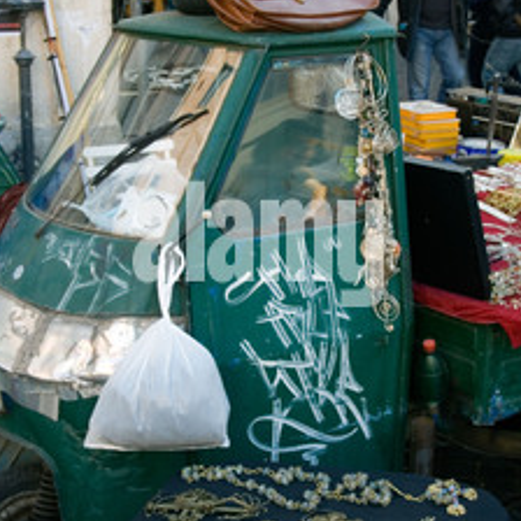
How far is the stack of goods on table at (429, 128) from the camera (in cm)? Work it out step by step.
Edges: (400, 128), (460, 128)
Physical size ≈ 27.9 cm
Size in the image = 460 - 400 = 60 px
Focal length ≈ 1410 px
Depth = focal length × physical size / size in the image = 1410 × 27.9 / 60 = 655.6 cm
